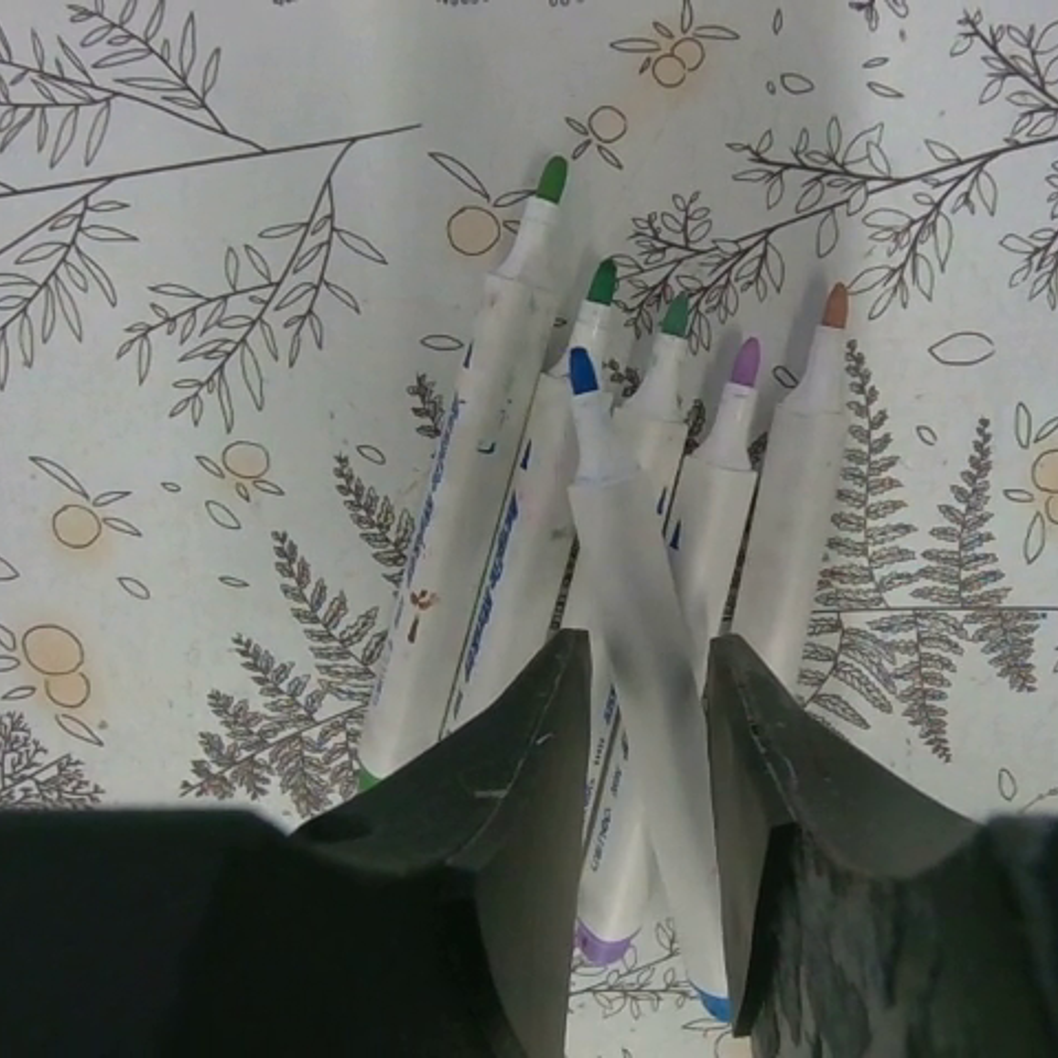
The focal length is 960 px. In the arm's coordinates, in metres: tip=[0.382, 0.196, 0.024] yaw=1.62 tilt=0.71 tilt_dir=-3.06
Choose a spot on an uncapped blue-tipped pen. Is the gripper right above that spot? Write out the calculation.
Uncapped blue-tipped pen: at (616, 519)
Going straight down, the gripper lands at: (649, 657)
Gap right in the picture ≈ -0.005 m
Gap up in the picture ≈ 0.023 m
Picture right, in the arm's axes = (cos(yaw), sin(yaw)) = (cos(1.62), sin(1.62)) = (-0.049, 0.999)
Picture up, in the arm's axes = (-sin(yaw), cos(yaw)) = (-0.999, -0.049)
Move = gap right * picture right + gap up * picture up = -0.005 * (-0.049, 0.999) + 0.023 * (-0.999, -0.049) = (-0.023, -0.006) m
Goal = tip + move = (0.382, 0.196) + (-0.023, -0.006) = (0.359, 0.190) m
Distance to move = sqrt((-0.023)^2 + (-0.006)^2) = 0.024 m
Lined up (within 0.02 m)? 0.024 >= 0.02, so no
